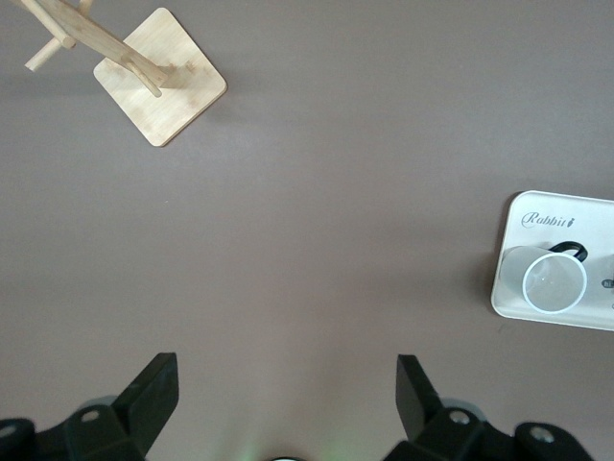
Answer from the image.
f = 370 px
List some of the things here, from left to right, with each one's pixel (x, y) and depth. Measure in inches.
wooden mug rack: [158, 76], 22.6 in
white tray: [544, 219], 24.6 in
white mug: [552, 280], 24.8 in

